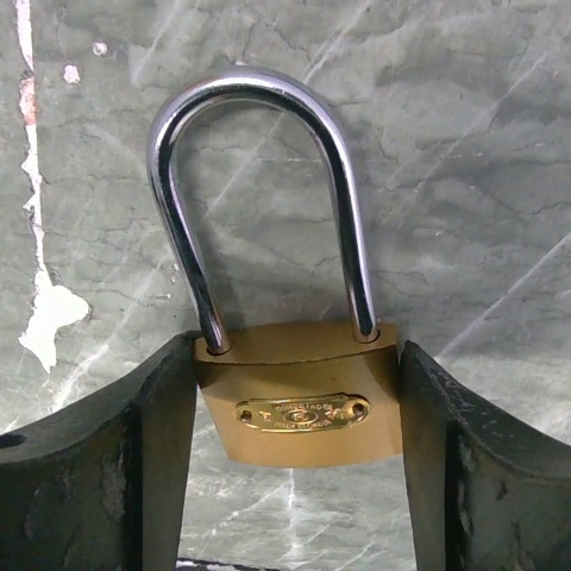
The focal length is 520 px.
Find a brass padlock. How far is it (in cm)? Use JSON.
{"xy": [295, 377], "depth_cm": 13.5}
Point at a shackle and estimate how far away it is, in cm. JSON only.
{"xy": [239, 83], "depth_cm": 10.8}
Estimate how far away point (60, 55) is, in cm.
10.6
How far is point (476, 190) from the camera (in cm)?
12.4
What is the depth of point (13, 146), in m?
0.12
